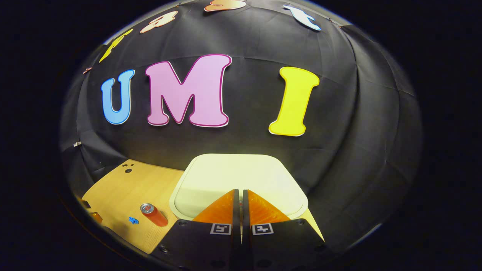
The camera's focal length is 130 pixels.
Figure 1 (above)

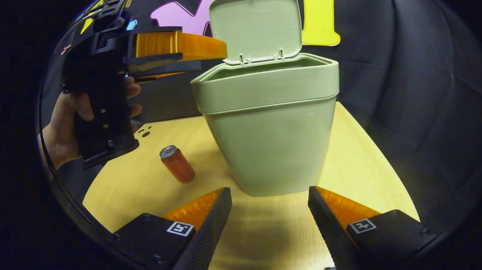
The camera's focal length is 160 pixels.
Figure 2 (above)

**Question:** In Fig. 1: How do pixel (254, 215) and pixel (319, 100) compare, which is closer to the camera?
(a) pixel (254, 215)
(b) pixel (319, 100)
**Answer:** a

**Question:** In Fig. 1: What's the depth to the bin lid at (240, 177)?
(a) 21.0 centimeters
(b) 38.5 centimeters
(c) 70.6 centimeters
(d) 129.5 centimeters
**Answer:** a

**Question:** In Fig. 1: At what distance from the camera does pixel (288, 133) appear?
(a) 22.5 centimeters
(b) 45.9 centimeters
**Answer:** b

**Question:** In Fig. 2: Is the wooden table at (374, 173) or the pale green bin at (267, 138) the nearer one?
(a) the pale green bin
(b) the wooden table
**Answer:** a

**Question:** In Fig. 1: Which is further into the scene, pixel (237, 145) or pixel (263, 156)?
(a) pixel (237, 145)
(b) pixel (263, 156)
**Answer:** a

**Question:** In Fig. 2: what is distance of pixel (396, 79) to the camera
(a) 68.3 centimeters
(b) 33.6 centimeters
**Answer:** b

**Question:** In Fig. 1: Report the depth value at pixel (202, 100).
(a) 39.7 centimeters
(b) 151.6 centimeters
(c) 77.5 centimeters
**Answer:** a

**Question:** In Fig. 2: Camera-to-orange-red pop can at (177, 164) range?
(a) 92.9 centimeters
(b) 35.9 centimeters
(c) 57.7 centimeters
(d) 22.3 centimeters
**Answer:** b

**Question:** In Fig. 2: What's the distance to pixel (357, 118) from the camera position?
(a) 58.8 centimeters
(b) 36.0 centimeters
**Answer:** a

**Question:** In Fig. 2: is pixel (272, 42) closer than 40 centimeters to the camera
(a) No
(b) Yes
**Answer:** b

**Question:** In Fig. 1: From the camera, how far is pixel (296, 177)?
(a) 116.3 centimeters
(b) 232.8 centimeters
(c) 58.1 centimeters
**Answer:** c

